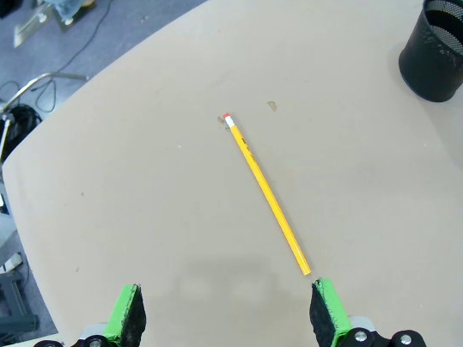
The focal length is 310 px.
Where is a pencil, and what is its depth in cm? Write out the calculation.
Position in the image: (268, 195)
Edge pixels: (227, 113), (308, 273)
Span in pixels = sqrt((308 - 227)**2 + (273 - 113)**2) = 179 px
Actual span ~ 18.5 cm
Distance = focal length * actual span / span in pixels = 310 * 18.5 / 179 = 32.0 cm
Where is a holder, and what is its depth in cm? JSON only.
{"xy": [445, 46], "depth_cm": 19.4}
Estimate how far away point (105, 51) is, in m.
1.46
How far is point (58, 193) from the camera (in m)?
0.37
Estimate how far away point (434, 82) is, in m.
0.25
